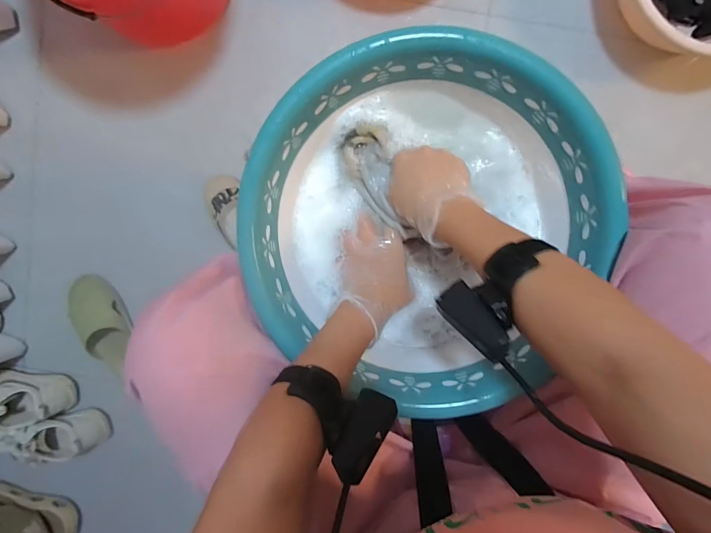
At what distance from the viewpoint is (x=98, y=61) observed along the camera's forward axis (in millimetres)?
761

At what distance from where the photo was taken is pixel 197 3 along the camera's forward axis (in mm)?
652

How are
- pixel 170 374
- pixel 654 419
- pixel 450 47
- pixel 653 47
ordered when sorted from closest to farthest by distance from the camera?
pixel 654 419 → pixel 170 374 → pixel 450 47 → pixel 653 47

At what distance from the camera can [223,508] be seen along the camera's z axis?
25.3cm

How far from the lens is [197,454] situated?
33.4cm

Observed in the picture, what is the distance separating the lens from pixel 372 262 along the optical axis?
18.54 inches

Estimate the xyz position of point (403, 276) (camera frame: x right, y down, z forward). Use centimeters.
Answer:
(5.6, 1.2, 46.6)

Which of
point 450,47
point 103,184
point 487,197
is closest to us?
point 450,47

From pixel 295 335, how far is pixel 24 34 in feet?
2.610

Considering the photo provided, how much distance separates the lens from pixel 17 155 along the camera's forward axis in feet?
2.485

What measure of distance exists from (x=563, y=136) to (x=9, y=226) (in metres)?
0.942

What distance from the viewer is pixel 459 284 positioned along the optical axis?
351 millimetres

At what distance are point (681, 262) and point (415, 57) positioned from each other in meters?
0.296

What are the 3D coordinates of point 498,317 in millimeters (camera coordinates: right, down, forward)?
(116, 42, 326)

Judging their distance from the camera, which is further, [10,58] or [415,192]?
[10,58]

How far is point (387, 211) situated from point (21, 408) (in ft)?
2.697

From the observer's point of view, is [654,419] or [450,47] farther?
[450,47]

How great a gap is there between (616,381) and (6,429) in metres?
0.991

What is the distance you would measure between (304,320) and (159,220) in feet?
1.983

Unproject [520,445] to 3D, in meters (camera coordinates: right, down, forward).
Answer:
(0.179, 0.195, 0.434)

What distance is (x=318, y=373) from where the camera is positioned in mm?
338

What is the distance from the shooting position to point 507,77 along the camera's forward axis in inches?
15.47

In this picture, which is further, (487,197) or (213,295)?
(487,197)
